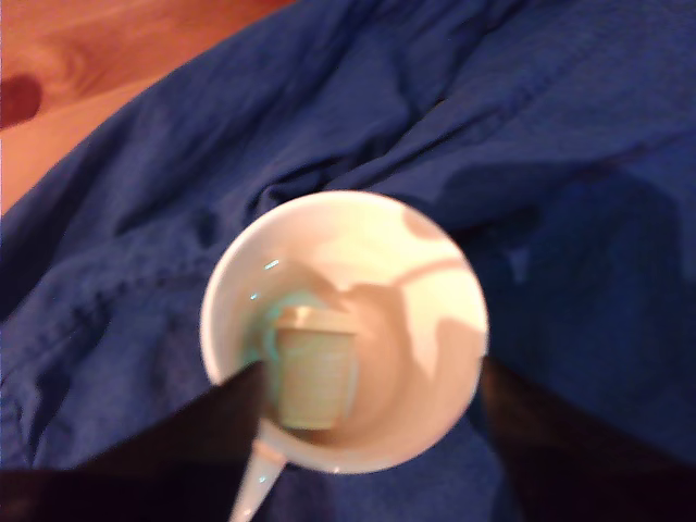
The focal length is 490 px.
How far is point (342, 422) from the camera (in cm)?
17.9
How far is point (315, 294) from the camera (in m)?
0.19
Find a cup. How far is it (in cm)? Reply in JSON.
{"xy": [359, 255], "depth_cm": 17.1}
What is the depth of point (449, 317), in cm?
15.2
